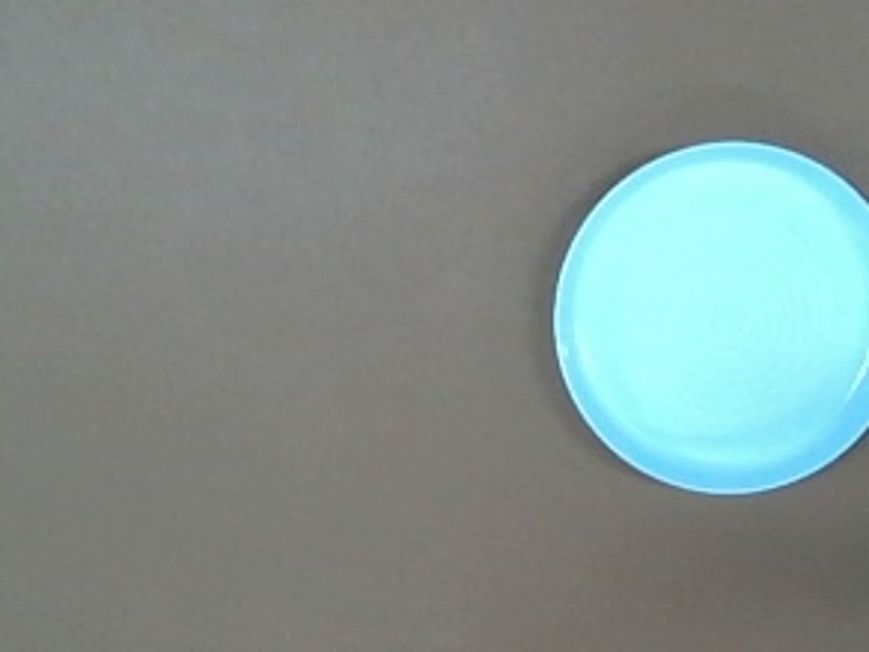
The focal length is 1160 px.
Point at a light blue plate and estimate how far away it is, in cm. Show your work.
Position in the image: (733, 290)
Edges: (730, 144), (730, 492)
Size in the image = 492 − 144 = 348 px
True size ≈ 18.5 cm
Depth = focal length × true size / size in the image = 1160 × 18.5 / 348 = 61.7 cm
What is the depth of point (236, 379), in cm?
63.3
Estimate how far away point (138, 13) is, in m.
0.609
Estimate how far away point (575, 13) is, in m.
0.607
